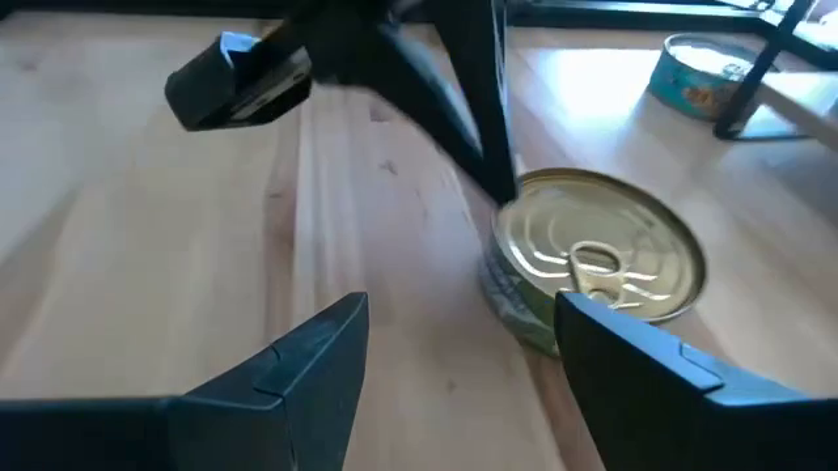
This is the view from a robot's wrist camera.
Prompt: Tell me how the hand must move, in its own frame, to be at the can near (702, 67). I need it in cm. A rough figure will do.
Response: 19 centimetres to the right, 6 centimetres up, 24 centimetres forward

